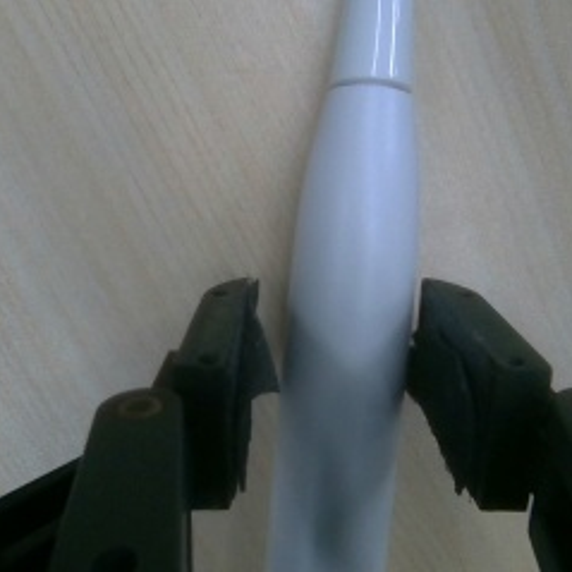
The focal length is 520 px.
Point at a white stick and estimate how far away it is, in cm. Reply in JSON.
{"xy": [355, 247], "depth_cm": 8.8}
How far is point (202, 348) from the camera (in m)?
0.073
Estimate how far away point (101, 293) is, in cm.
11.7
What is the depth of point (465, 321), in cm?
8.0
